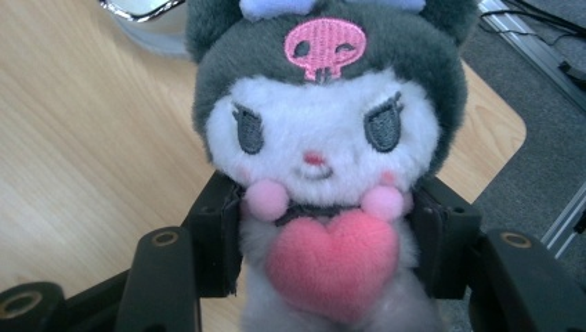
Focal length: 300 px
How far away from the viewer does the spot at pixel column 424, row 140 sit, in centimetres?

7.2

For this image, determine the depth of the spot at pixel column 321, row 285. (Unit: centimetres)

6.6

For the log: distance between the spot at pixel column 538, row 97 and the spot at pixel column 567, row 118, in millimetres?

127

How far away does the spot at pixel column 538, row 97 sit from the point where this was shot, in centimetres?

104.9

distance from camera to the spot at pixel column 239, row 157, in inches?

3.0

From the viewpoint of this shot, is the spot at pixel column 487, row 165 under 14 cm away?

no

